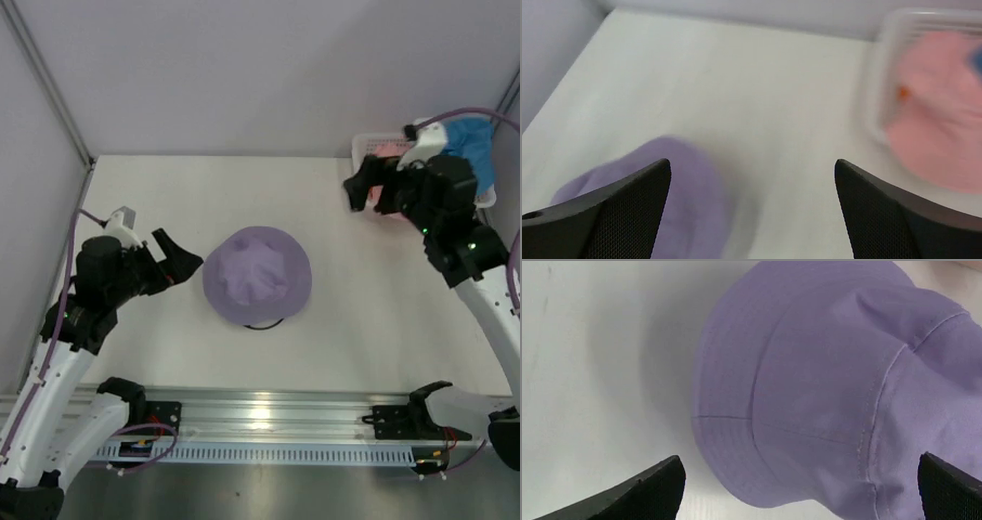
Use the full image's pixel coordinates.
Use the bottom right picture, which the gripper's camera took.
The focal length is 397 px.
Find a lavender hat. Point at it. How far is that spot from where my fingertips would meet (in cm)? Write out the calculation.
Where the fingertips would meet: at (799, 462), depth: about 14.9 cm
Lavender hat: at (851, 382), depth: about 20.5 cm
Forward = object depth - fingertip depth = 20.5 - 14.9 = 5.6 cm
Right of the fingertips: about 2.7 cm
Down from the fingertips: about -3.5 cm
Straight-line distance = sqrt(forward^2 + right^2 + down^2) = sqrt(5.6^2 + 2.7^2 + (-3.5)^2) = 7.1 cm
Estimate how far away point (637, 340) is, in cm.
34.0
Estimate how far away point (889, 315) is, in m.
0.231
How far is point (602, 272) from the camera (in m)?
0.328
